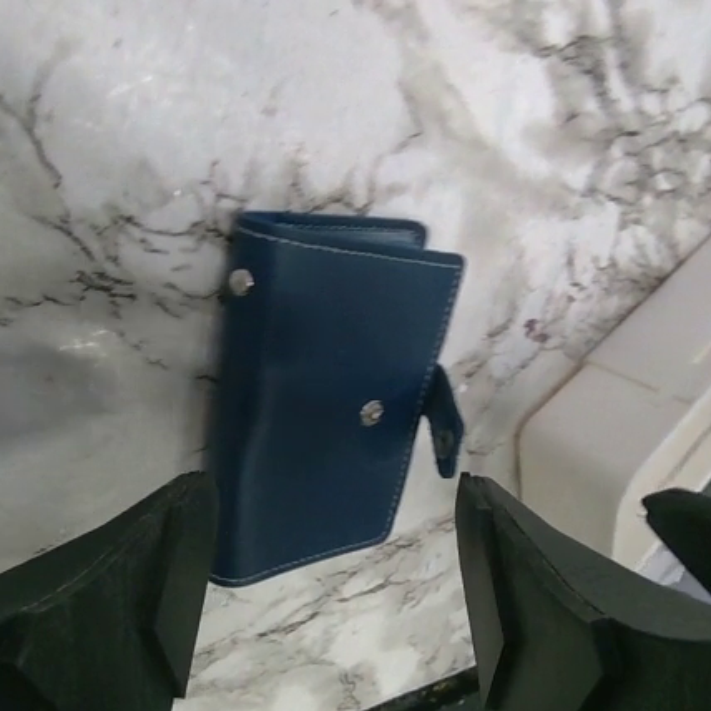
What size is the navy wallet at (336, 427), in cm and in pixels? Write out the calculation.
Physical span ~ 11.0 cm
Edges: (336, 216), (336, 554)
Apparent span = 554 - 216 = 338 px
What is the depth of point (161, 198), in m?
0.149
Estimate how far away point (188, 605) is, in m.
0.124
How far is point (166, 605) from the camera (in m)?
0.109
